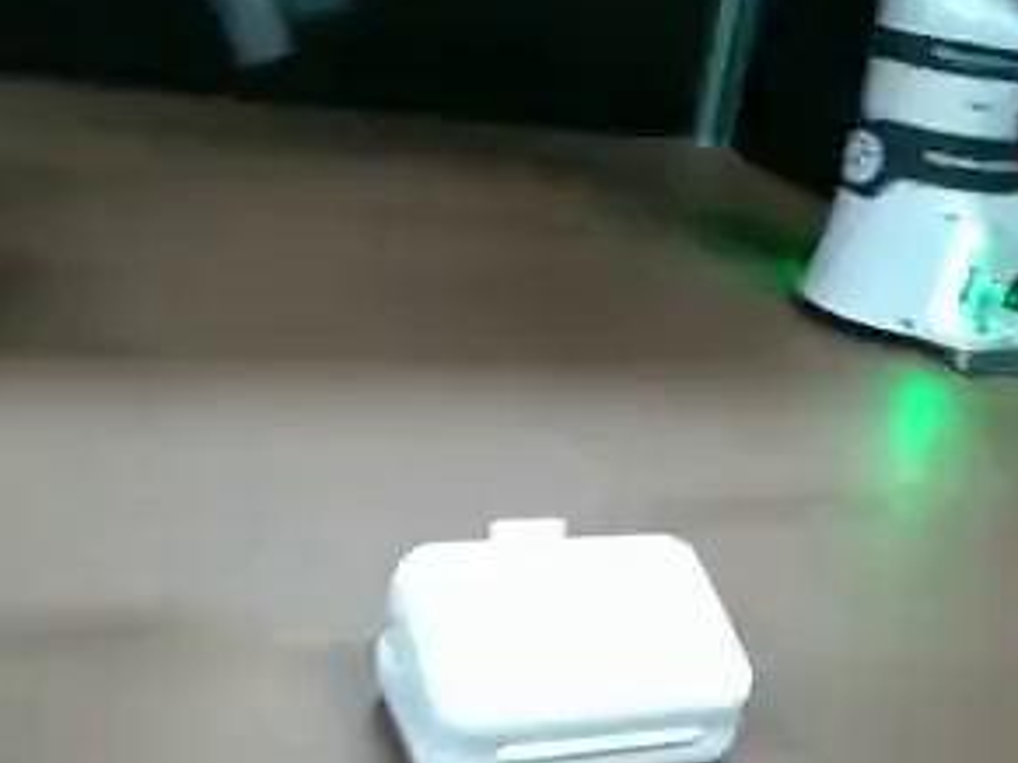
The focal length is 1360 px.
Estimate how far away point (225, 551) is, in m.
0.526
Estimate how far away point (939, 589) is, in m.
0.595
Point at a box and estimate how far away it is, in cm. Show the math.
Pixel: (564, 659)
Opposite edges: (376, 673), (733, 628)
Apparent size = √((733 − 376)² + (673 − 628)²) = 360 px
True size ≈ 11.5 cm
Depth = focal length × true size ÷ apparent size = 1360 × 11.5 ÷ 360 = 43.4 cm
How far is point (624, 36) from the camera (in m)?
1.524
